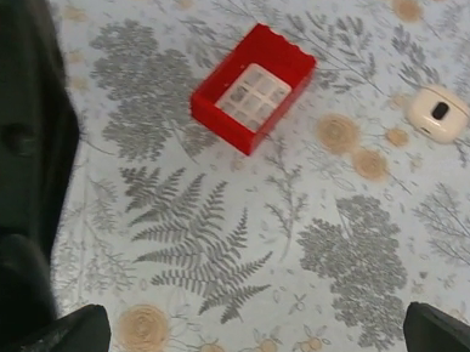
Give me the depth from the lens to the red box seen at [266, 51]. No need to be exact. Around 18 inches.
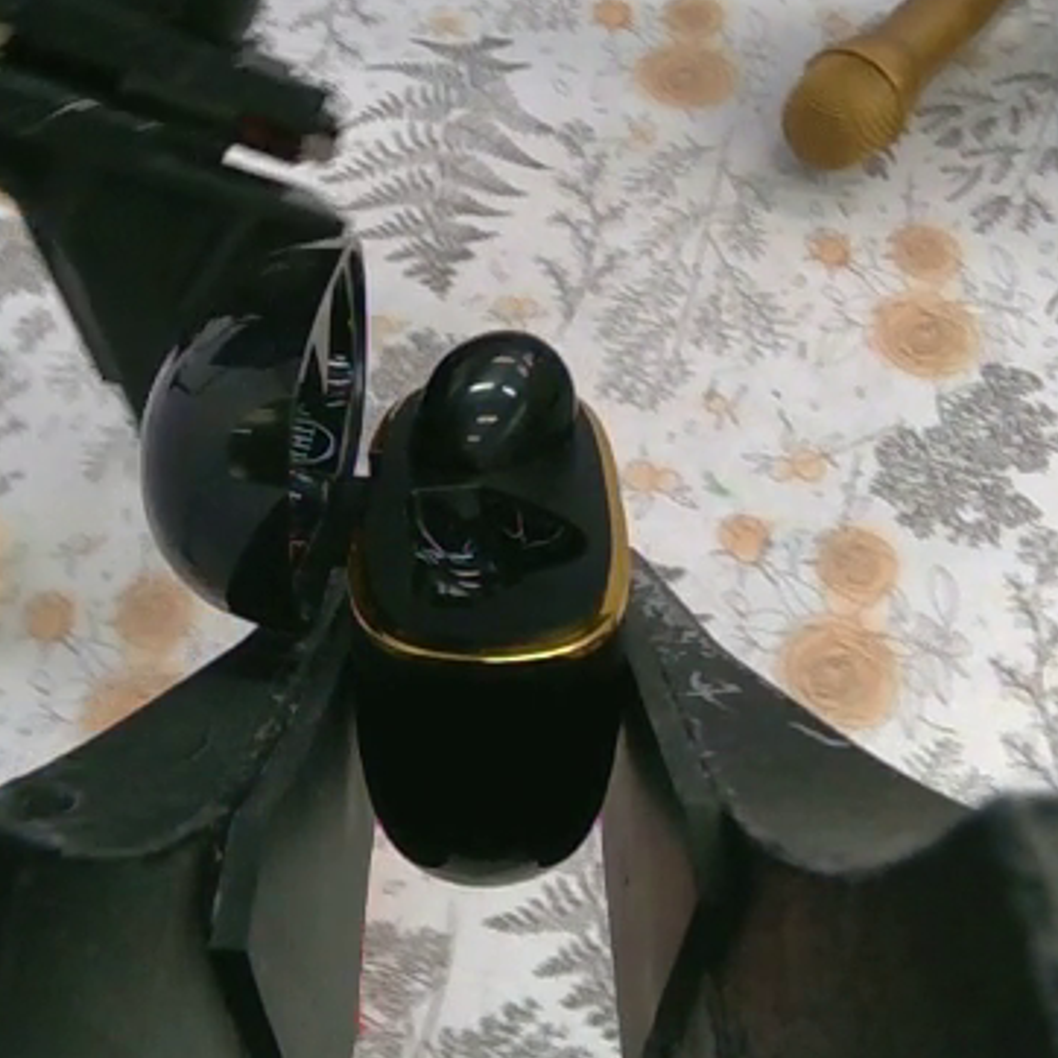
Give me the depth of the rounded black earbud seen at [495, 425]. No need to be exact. Around 4 inches.
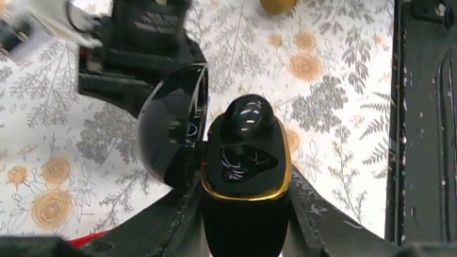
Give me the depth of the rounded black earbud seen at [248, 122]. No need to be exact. Around 5 inches.
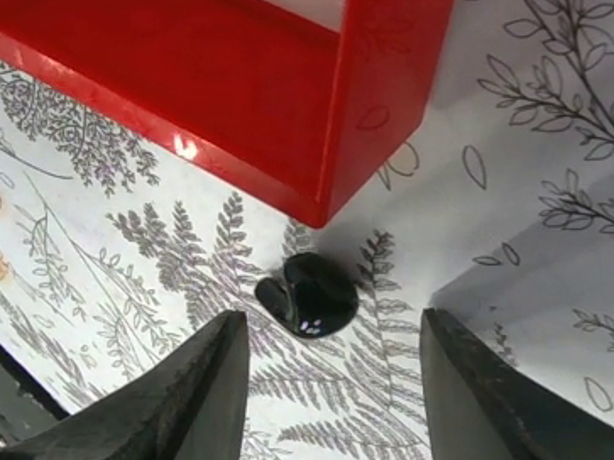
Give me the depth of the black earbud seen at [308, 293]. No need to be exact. Around 6 inches.
